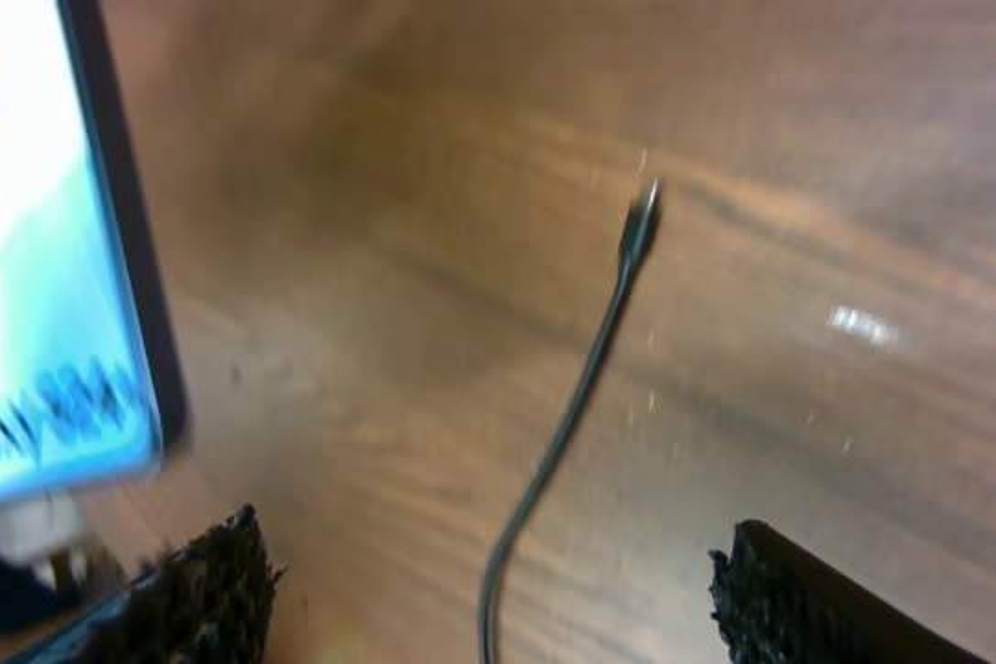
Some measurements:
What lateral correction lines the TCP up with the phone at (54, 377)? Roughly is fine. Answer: Left by 8 cm
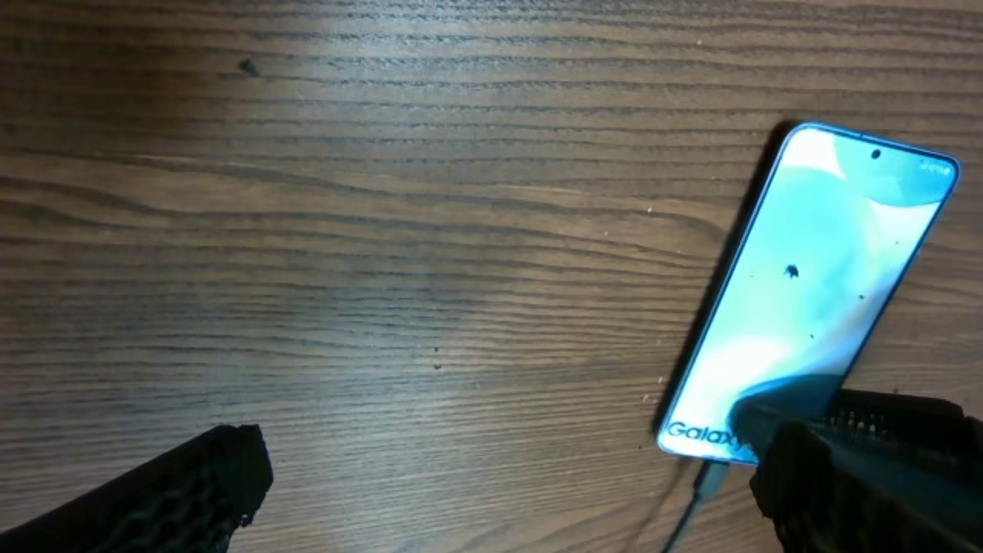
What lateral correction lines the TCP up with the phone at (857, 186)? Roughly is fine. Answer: Right by 15 cm
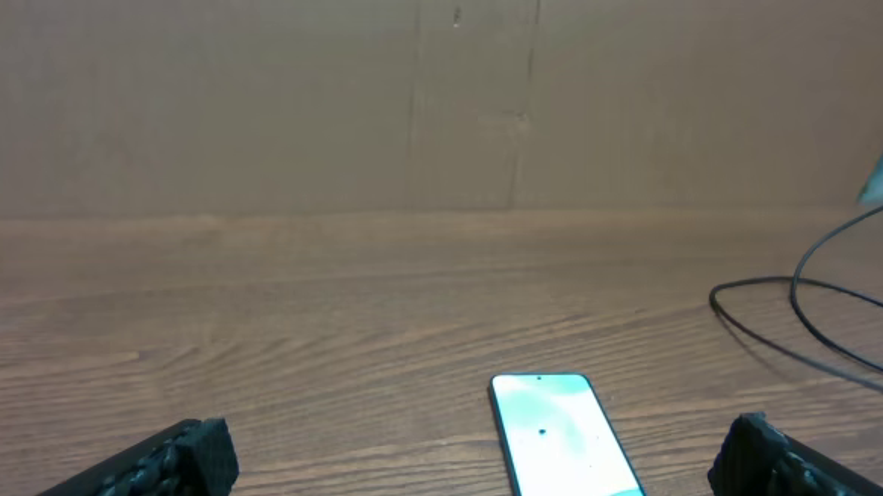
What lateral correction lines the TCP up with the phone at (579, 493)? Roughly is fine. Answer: Right by 7 cm
